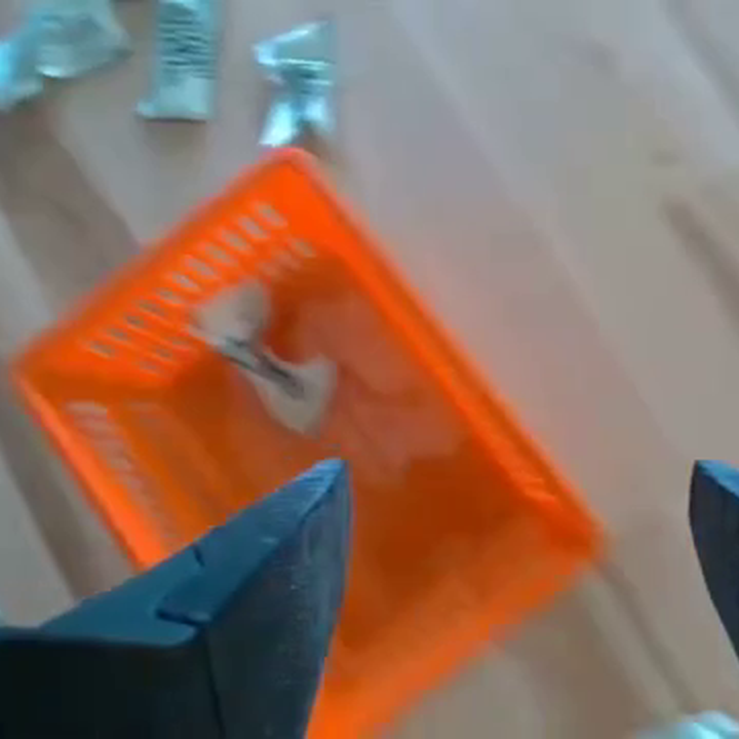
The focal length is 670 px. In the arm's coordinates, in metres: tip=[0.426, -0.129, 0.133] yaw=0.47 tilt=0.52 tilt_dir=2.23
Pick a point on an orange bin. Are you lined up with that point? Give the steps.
Orange bin: at (477, 530)
Going straight down, the gripper lands at: (534, 479)
Offset right in the image: about -0.021 m
Offset up in the image: about -0.020 m
Image right, in the arm's axes = (cos(yaw), sin(yaw)) = (cos(0.47), sin(0.47)) = (0.892, 0.453)
Image up, in the arm's axes = (-sin(yaw), cos(yaw)) = (-0.453, 0.892)
Move = offset right * image right + offset up * image up = -0.021 * (0.892, 0.453) + (-0.020) * (-0.453, 0.892) = (-0.010, -0.027) m
Target = tip + move = (0.426, -0.129) + (-0.010, -0.027) = (0.416, -0.156) m
Distance to move = sqrt((-0.010)^2 + (-0.027)^2) = 0.029 m
Lined up (within 0.02 m)? 0.029 >= 0.02, so no
